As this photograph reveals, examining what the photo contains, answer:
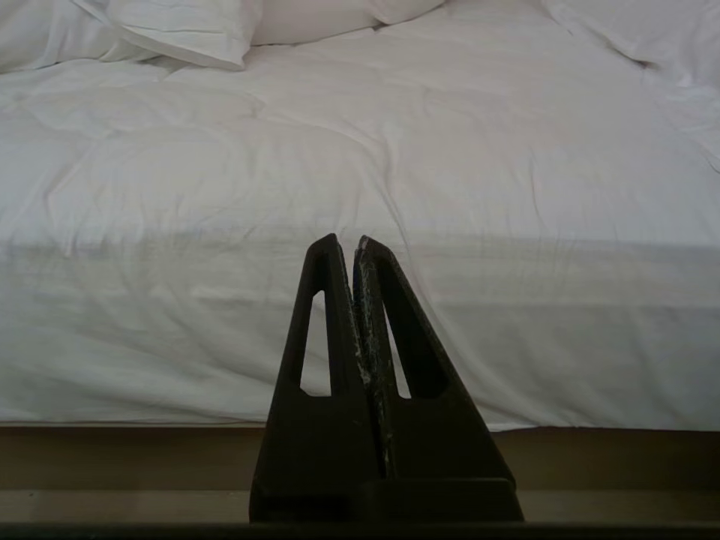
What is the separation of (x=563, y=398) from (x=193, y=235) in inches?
15.30

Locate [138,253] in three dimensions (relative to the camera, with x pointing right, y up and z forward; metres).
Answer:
(-0.192, 0.015, 0.401)

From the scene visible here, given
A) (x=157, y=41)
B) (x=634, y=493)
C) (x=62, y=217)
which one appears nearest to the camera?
(x=62, y=217)

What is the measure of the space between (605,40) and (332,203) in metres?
0.609

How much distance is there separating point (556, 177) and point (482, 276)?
0.387ft

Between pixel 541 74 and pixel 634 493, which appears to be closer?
pixel 541 74

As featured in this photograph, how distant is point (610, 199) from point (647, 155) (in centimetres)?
8.9

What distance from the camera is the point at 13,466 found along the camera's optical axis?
2.346ft

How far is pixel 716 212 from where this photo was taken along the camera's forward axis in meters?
0.453

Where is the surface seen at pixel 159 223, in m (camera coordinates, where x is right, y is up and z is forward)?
(-0.173, 0.040, 0.401)

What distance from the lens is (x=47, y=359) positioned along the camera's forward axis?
0.439 m

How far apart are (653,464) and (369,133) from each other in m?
0.640

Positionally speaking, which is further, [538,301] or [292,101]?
[292,101]

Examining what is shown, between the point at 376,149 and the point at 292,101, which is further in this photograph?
the point at 292,101

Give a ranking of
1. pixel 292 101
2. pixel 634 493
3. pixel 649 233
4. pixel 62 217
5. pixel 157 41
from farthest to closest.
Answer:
pixel 634 493
pixel 157 41
pixel 292 101
pixel 649 233
pixel 62 217

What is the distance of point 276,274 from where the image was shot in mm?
412

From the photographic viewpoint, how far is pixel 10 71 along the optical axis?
0.611 meters

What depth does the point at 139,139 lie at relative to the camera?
471 millimetres

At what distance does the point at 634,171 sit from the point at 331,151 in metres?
0.285

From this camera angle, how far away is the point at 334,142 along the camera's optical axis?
470 millimetres

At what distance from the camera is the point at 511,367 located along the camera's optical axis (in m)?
0.471

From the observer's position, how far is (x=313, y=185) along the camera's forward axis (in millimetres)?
420

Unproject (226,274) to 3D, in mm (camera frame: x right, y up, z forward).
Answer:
(-117, -4, 412)
